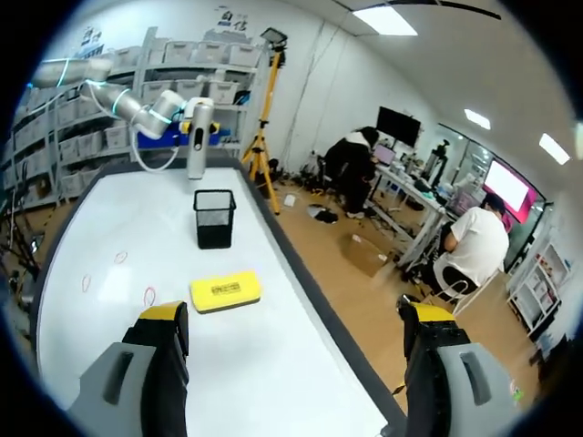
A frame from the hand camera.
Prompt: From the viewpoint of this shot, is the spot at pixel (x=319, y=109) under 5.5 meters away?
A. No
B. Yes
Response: B

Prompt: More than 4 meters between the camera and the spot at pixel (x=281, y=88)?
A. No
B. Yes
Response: A

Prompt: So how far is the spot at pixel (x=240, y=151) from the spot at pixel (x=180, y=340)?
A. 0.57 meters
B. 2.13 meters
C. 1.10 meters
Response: B

